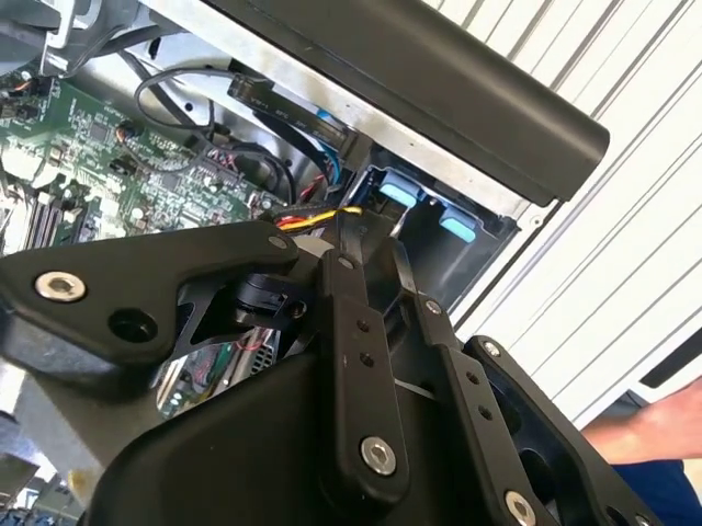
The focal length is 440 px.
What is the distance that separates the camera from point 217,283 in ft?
0.310

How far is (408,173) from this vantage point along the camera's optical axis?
0.606ft

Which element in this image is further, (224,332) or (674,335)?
(674,335)

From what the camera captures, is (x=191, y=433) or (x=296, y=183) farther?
(x=296, y=183)

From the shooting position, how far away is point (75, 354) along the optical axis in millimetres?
62

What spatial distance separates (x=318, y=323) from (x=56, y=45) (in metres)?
0.155

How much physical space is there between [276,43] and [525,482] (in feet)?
0.493

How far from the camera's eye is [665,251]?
0.366 metres

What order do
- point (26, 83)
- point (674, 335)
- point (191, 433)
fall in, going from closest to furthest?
1. point (191, 433)
2. point (26, 83)
3. point (674, 335)

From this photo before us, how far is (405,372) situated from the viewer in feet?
0.351

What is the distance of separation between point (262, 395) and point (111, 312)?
0.028 meters

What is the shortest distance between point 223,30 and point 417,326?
0.121 metres

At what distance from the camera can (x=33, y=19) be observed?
0.225m

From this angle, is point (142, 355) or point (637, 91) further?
point (637, 91)

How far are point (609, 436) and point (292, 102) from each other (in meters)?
0.702

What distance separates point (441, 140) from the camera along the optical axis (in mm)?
165

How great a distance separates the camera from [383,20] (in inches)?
5.83

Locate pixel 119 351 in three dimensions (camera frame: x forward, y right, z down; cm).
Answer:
(6.3, -3.4, 1.3)

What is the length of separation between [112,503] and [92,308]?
1.14 inches

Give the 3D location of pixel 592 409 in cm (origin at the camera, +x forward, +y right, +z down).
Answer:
(45.3, 25.6, 15.5)

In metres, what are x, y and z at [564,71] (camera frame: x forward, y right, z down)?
(0.307, 0.153, -0.137)

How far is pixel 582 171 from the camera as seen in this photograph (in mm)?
168

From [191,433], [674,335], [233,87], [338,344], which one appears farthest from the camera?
[674,335]
